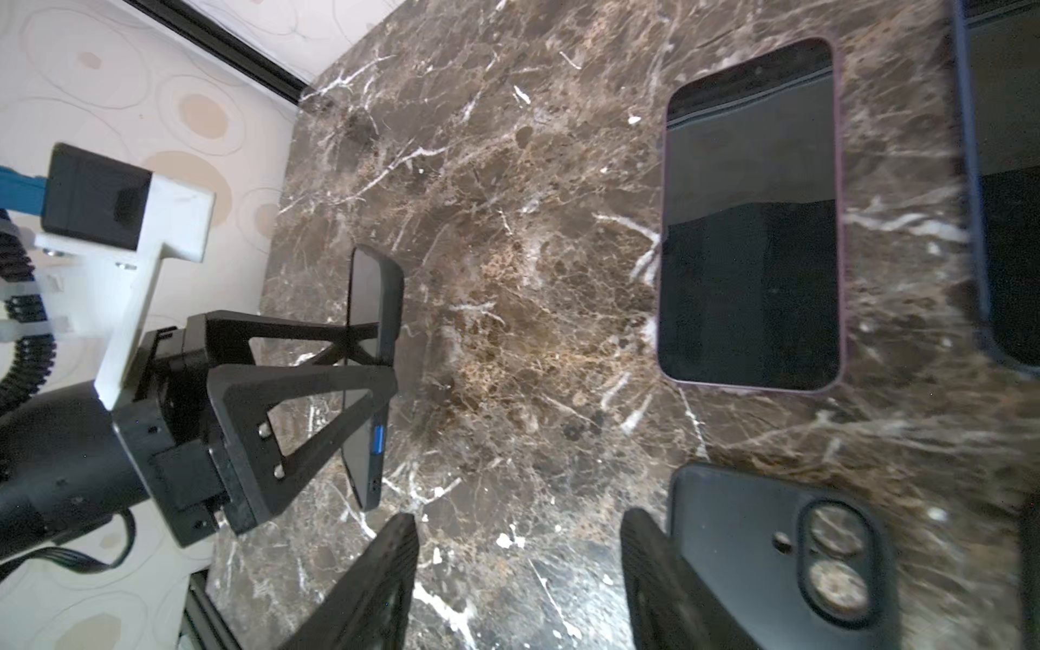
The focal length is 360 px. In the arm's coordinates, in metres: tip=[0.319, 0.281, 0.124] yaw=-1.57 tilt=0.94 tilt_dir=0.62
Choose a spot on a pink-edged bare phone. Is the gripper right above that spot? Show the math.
Pink-edged bare phone: at (749, 296)
Going straight down, the gripper lands at: (654, 478)
Offset right in the image: about 0.052 m
Offset up in the image: about 0.075 m
Image right, in the arm's axes = (cos(yaw), sin(yaw)) = (cos(-1.57), sin(-1.57)) = (0.001, -1.000)
Image up, in the arm's axes = (-sin(yaw), cos(yaw)) = (1.000, 0.001)
Move = offset right * image right + offset up * image up = 0.052 * (0.001, -1.000) + 0.075 * (1.000, 0.001) = (0.075, -0.052) m
Goal = tip + move = (0.319, 0.281) + (0.075, -0.052) = (0.394, 0.229) m
Distance to move = sqrt(0.075^2 + (-0.052)^2) = 0.091 m
Lined up (within 0.02 m)? 0.091 >= 0.02, so no
